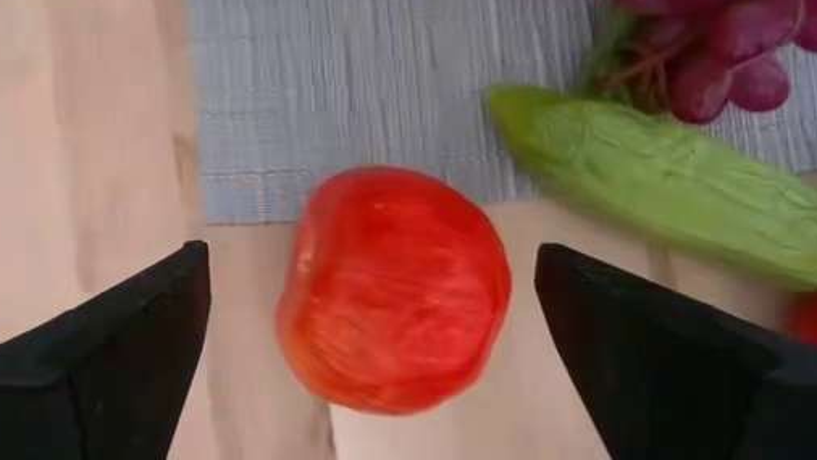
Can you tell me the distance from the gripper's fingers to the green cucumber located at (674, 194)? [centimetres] Measured at the fingertips, my distance to the green cucumber located at (674, 194) is 11.3 cm.
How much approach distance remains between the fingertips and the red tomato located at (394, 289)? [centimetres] Looking down the gripper's axis, the fingertips are behind the red tomato located at (394, 289) by 2.0 cm.
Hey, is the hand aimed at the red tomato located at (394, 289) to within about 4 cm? Yes.
